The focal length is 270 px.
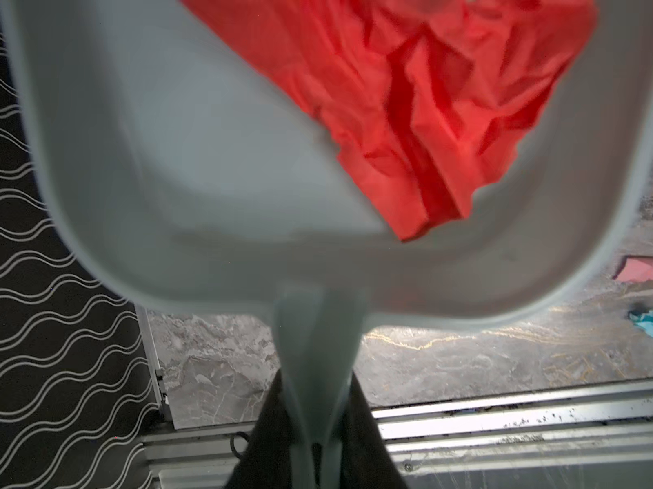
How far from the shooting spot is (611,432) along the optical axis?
14.05 inches

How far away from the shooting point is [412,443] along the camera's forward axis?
400 millimetres

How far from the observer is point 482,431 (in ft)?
1.263

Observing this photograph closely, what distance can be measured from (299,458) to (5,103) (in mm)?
588

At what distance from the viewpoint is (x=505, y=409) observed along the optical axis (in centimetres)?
37.6

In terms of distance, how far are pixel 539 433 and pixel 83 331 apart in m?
0.656

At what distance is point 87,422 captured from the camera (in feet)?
1.328

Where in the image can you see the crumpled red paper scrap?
(421,106)

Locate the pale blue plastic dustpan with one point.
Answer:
(196, 177)

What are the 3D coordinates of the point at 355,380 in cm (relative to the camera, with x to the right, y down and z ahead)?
(0.9, 4.1, 9.1)

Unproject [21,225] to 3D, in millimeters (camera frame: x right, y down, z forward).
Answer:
(-421, -24, 364)

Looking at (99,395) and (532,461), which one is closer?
(532,461)

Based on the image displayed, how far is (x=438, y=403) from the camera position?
0.391 meters

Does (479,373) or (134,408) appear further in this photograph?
(134,408)

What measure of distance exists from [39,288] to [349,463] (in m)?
0.507

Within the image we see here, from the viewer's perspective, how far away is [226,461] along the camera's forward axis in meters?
0.455

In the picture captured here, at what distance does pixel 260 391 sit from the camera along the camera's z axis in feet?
1.429

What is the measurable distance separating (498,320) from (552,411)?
408 mm

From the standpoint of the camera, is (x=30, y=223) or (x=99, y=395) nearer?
(x=30, y=223)
